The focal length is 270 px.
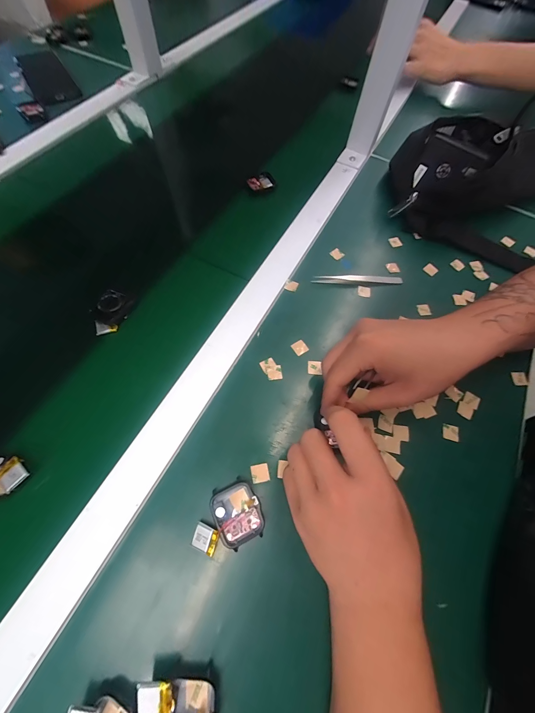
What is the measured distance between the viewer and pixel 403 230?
395 mm

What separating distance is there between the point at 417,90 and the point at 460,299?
0.54 m

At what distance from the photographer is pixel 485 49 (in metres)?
0.50

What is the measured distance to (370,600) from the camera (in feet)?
0.57

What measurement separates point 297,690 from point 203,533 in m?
0.12

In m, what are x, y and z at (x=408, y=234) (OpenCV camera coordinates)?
(0.203, -0.176, 0.395)

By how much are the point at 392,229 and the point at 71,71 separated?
2.627 ft

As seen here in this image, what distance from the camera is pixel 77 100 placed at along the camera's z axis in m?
0.50

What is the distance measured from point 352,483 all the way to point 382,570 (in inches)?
2.16

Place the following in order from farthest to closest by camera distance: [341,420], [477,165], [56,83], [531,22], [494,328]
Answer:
[531,22], [56,83], [477,165], [494,328], [341,420]

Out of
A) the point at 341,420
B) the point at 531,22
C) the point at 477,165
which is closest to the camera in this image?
the point at 341,420

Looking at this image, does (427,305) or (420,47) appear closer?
(427,305)

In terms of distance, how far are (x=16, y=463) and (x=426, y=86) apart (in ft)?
3.03

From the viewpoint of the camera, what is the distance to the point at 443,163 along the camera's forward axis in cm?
35.6

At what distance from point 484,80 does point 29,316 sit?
1354mm

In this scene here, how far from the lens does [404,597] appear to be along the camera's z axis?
172 mm

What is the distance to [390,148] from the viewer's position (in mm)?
640

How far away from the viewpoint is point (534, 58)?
0.52 metres

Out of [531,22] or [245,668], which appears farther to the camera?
[531,22]

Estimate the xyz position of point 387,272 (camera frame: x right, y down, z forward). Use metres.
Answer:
(0.159, -0.111, 0.363)

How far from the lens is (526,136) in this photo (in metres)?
0.37

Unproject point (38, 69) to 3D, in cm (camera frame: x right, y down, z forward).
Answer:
(-39.6, -49.6, 47.6)

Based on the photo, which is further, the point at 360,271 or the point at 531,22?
the point at 531,22
